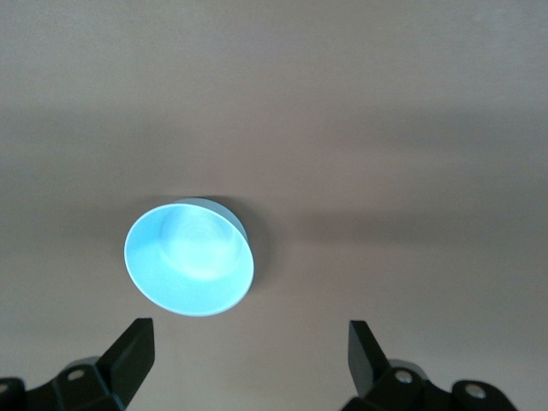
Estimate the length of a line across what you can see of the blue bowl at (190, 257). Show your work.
Actual size ≈ 11.6 cm
Edge pixels: (126, 268), (251, 251)
Size in the image = √((251 - 126)² + (268 - 251)²) = 126 px
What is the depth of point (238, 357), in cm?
39.7
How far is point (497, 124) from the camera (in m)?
0.281
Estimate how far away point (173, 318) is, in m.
0.380
